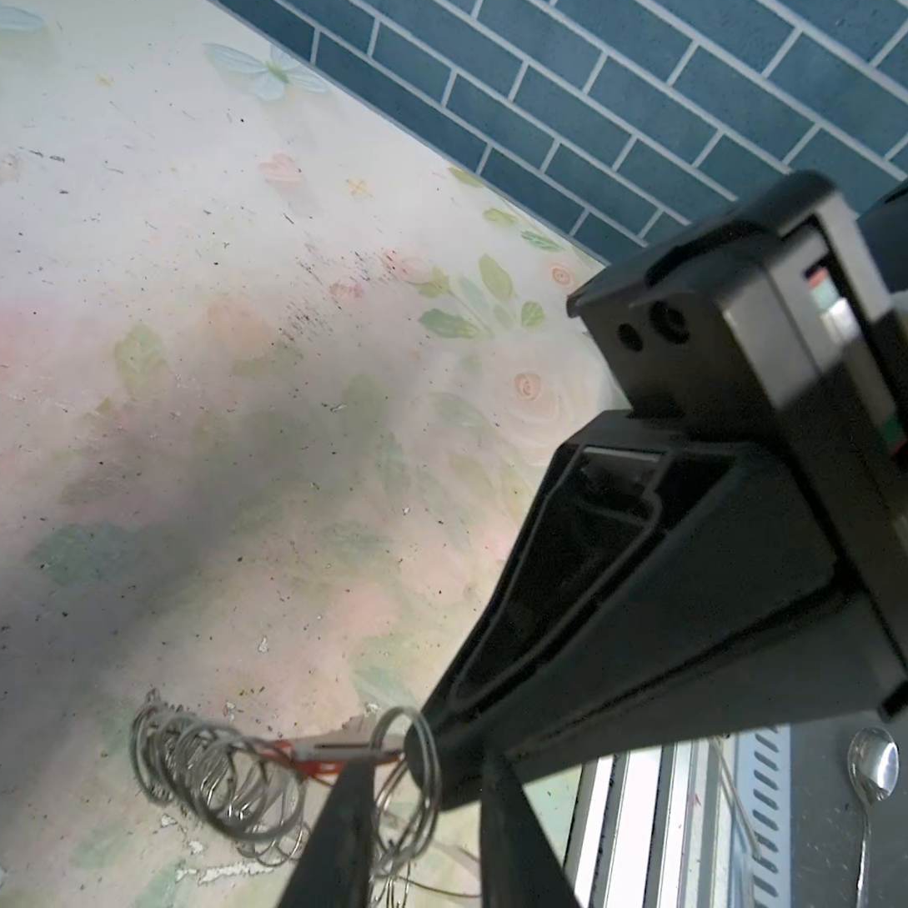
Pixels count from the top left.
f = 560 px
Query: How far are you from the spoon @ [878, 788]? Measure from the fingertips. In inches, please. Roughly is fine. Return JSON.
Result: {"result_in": 17}
